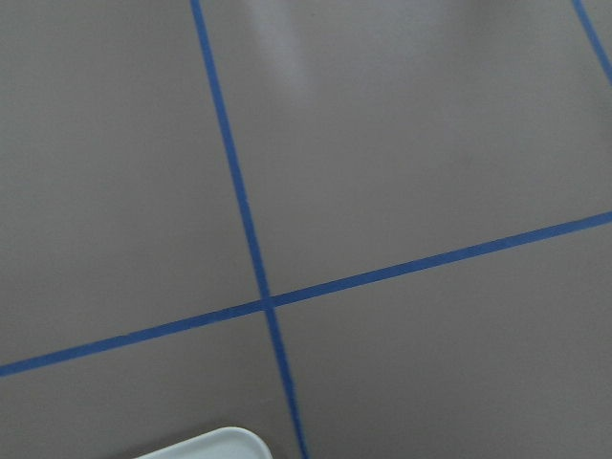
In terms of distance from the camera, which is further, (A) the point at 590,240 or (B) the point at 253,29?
(B) the point at 253,29

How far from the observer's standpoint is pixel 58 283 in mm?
416

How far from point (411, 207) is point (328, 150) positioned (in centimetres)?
9.9

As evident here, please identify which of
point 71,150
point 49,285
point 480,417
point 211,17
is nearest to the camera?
point 480,417

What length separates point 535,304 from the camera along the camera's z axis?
404 millimetres

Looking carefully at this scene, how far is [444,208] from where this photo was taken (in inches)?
16.72

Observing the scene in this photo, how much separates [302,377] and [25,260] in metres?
0.283

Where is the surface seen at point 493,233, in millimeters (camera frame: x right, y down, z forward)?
(176, 2, 419)

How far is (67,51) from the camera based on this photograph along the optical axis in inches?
18.39

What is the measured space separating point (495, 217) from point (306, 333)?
0.686 feet

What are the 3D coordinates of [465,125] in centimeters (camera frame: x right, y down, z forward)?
(15.8, -10.6, 44.2)

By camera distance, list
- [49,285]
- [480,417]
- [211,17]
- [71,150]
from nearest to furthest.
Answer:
[480,417]
[49,285]
[71,150]
[211,17]

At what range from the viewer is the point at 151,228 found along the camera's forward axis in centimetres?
42.5

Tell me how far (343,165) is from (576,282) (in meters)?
0.240

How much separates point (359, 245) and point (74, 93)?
330 mm

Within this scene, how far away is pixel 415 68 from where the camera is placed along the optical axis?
457 mm

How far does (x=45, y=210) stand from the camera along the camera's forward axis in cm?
43.1

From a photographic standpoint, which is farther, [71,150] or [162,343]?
[71,150]

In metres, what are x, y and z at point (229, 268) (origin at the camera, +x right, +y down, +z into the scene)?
(-0.072, 0.034, 0.416)

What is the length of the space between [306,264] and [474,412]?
0.196m

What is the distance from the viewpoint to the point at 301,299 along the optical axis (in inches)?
16.09

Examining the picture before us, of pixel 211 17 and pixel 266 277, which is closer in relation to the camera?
pixel 266 277

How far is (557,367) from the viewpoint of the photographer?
1.286 feet
